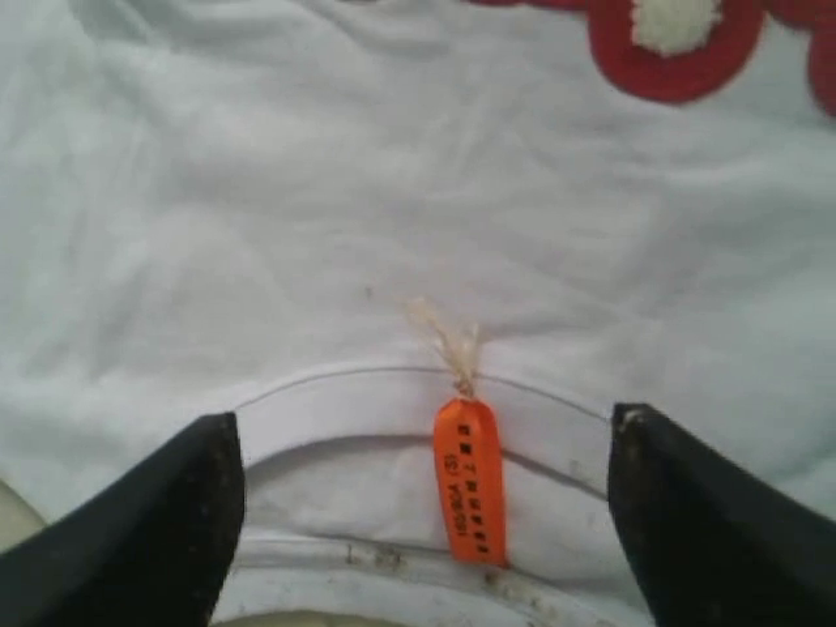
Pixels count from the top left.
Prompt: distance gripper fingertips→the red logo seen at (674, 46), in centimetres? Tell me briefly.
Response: Distance is 11.5 cm.

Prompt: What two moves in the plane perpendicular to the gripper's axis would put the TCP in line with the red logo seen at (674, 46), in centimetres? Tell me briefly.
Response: Move 6.1 cm to the right and 7.1 cm up.

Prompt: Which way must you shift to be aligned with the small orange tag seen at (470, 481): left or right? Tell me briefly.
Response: Going by the photo, right.

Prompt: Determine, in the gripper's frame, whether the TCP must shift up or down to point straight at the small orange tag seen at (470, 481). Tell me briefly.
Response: You'd move down.

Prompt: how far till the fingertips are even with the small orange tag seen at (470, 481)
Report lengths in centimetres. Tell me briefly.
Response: Looks like 3.9 cm.

